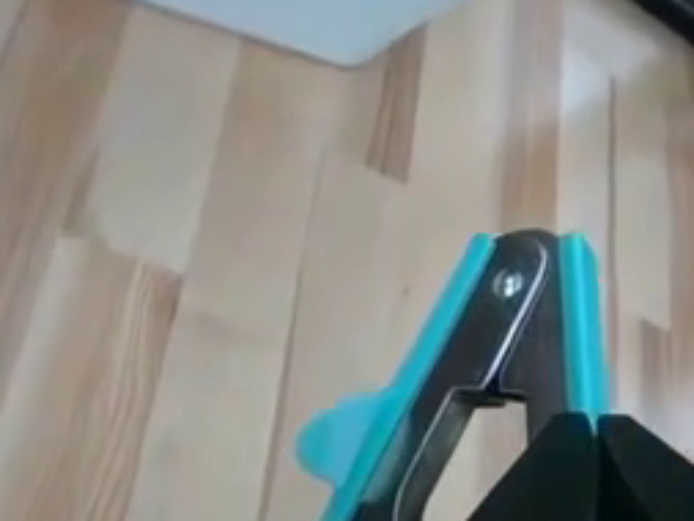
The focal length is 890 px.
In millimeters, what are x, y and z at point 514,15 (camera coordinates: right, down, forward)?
(95, -138, 497)

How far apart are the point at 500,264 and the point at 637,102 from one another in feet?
1.437

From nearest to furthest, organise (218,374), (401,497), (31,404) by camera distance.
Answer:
(401,497), (31,404), (218,374)

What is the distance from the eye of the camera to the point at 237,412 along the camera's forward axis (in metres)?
0.328

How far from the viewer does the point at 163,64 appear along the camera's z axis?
36.8cm

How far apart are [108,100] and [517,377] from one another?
0.259 metres

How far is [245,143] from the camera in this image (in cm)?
37.4

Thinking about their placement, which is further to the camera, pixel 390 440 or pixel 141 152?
pixel 141 152

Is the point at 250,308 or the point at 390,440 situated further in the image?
the point at 250,308

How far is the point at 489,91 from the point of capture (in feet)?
1.517

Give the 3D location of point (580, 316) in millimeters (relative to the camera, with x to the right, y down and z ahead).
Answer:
(33, 8, 124)

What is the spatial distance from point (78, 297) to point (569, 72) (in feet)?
1.021

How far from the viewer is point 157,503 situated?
30.3 cm

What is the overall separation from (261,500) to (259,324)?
6.5 centimetres

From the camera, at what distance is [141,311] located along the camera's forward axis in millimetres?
326

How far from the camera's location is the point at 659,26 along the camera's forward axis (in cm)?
57.8

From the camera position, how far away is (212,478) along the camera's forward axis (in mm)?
315

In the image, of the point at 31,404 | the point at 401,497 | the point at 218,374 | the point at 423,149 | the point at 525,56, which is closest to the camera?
the point at 401,497

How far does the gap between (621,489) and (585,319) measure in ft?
0.146

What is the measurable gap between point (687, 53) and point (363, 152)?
0.303 meters

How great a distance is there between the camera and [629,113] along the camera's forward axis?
1.715 feet

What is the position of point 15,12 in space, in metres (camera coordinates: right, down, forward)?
(-0.115, -0.088, 0.345)

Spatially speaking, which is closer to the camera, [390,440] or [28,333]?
[390,440]
